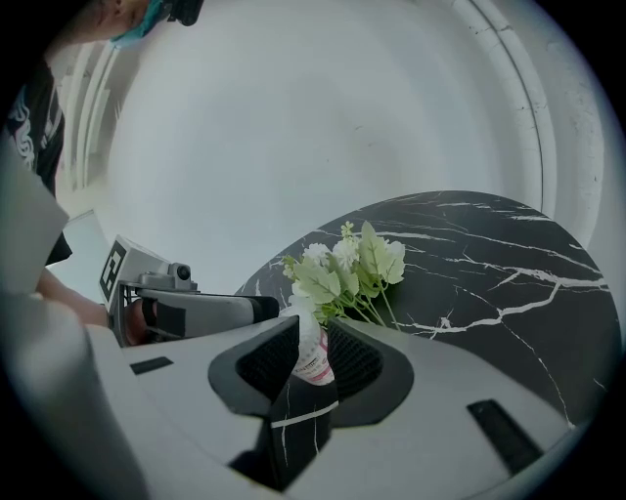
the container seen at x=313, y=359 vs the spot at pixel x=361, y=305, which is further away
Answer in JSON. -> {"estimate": "spot at pixel x=361, y=305"}
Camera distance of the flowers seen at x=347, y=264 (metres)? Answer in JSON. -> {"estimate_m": 0.189}
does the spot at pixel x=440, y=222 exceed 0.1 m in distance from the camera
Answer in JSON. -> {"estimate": true}
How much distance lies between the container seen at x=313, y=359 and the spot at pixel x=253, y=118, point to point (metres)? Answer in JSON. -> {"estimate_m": 0.752}
